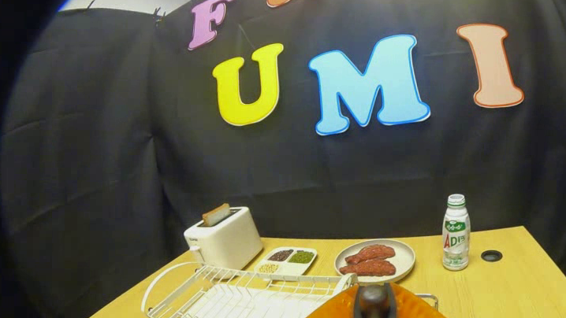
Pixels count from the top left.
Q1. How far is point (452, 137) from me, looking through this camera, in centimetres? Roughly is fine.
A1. 57 centimetres

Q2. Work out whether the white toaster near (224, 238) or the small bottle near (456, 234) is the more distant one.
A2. the white toaster

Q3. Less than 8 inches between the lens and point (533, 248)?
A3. no

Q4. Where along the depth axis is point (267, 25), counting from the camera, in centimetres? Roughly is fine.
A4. 86 centimetres

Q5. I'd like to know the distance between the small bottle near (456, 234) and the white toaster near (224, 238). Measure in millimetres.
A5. 576 millimetres

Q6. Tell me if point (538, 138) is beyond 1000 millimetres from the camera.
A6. no

